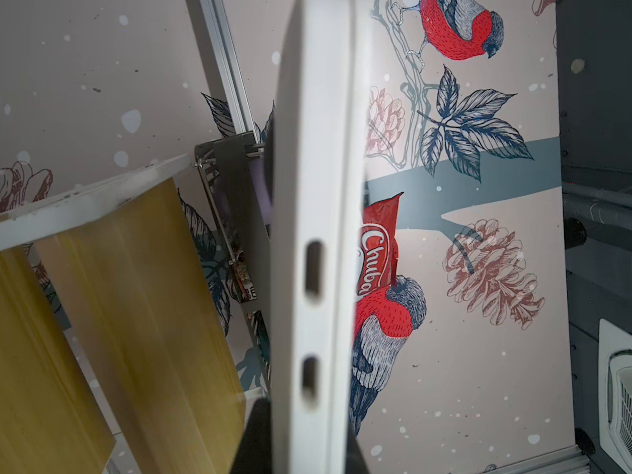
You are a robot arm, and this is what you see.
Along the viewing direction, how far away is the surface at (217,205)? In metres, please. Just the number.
0.396

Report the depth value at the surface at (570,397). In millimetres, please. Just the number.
745

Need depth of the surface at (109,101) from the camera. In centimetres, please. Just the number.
50.6

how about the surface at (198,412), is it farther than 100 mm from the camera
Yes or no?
yes

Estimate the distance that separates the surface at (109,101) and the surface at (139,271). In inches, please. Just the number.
16.0

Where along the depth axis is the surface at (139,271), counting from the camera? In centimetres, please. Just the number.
23.0

